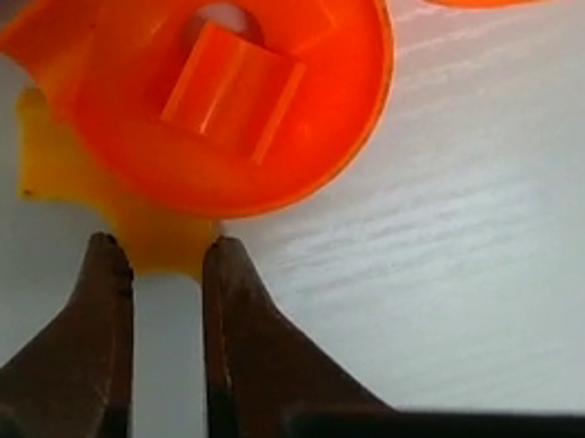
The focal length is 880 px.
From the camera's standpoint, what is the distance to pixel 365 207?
0.152m

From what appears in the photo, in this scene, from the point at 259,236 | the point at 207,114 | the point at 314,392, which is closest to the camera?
the point at 314,392

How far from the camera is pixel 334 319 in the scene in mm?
161

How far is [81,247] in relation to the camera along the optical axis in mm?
148

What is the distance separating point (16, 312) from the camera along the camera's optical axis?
0.497ft

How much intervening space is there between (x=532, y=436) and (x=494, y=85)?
116 millimetres

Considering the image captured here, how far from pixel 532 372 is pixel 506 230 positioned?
0.031m

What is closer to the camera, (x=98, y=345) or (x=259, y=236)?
(x=98, y=345)

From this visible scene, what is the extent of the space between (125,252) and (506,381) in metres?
0.078

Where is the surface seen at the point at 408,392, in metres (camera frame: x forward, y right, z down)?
(0.171, 0.021, 0.032)

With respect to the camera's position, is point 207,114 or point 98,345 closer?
point 98,345

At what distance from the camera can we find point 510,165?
0.153 meters

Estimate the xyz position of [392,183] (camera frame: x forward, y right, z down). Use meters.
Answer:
(0.151, 0.016, -0.006)

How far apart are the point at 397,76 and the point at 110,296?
0.060 metres

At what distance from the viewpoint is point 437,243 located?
157 millimetres

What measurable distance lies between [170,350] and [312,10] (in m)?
0.069

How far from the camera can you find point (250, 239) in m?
0.152

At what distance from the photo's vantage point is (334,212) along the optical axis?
0.152 m

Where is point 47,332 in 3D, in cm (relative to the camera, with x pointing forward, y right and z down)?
(10.0, -2.8, 1.3)

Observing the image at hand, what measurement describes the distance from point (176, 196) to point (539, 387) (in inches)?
3.33

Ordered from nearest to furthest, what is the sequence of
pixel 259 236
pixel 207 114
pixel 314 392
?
pixel 314 392, pixel 207 114, pixel 259 236

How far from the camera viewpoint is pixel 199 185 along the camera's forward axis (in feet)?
0.427
